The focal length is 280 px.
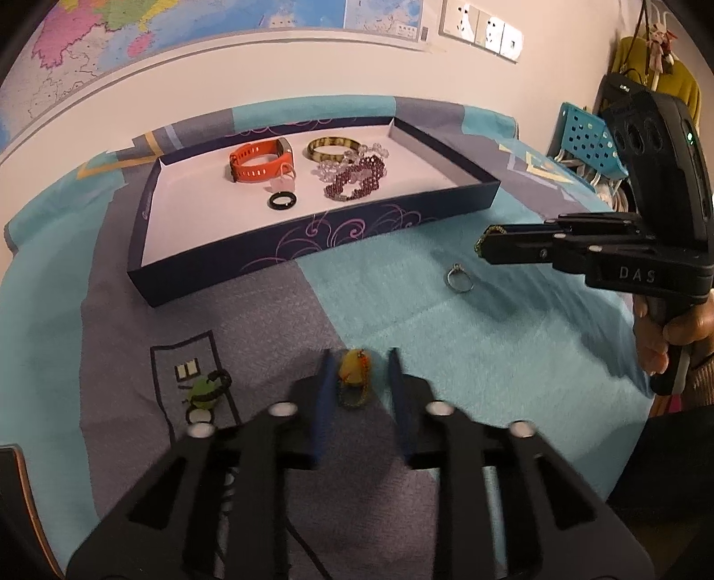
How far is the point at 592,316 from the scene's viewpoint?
6.48 inches

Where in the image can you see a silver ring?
(458, 279)

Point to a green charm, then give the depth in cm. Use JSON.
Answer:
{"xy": [203, 395], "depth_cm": 10.1}

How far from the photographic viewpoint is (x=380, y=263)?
0.18 m

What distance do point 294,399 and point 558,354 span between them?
162mm

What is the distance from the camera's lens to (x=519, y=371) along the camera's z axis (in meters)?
0.13

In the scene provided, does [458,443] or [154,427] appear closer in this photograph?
[458,443]

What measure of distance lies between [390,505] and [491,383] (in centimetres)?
8.1

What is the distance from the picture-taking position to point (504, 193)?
27.0cm

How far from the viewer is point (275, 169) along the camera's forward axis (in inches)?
8.67

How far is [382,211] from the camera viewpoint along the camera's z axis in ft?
0.58

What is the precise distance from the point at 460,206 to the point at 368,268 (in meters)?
0.11

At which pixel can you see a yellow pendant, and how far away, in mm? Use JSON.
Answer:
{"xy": [353, 373], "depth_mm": 120}

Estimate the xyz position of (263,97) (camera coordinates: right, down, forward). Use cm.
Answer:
(-13.1, -26.1, 29.3)

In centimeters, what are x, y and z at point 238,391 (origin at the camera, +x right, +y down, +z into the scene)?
(-5.7, 4.9, 11.4)

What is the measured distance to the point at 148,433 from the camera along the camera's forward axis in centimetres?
8.8

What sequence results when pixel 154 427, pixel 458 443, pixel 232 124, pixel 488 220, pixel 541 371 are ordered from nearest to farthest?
pixel 458 443 < pixel 154 427 < pixel 541 371 < pixel 488 220 < pixel 232 124

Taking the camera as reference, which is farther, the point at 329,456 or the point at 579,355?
the point at 579,355

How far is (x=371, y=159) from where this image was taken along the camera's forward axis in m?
0.24

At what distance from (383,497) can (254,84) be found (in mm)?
430
